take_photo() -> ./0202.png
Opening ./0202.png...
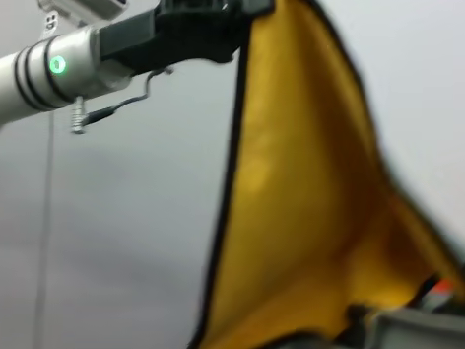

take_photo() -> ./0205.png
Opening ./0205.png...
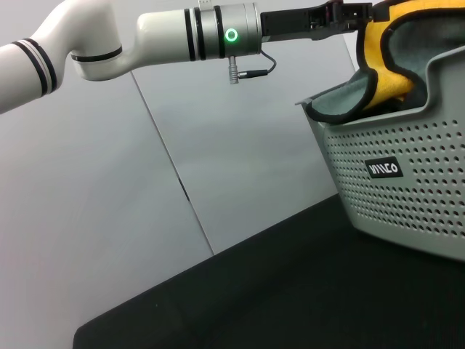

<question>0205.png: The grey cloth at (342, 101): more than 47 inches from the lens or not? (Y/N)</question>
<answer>N</answer>
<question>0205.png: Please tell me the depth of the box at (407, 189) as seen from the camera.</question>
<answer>The z-distance from the camera to the box at (407, 189) is 18.2 inches.</answer>
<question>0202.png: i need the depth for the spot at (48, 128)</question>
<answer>The spot at (48, 128) has a depth from the camera of 30.5 inches.</answer>
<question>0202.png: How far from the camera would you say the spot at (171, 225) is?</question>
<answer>Judging by eye, the spot at (171, 225) is 33.5 inches from the camera.</answer>
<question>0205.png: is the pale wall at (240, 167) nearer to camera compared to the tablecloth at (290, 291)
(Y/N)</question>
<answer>N</answer>
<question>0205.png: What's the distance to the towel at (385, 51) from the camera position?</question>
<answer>Judging by eye, the towel at (385, 51) is 18.3 inches from the camera.</answer>
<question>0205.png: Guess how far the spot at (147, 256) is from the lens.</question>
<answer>The spot at (147, 256) has a depth from the camera of 29.5 inches.</answer>
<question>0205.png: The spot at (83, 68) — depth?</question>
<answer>The range from the camera to the spot at (83, 68) is 18.4 inches.</answer>
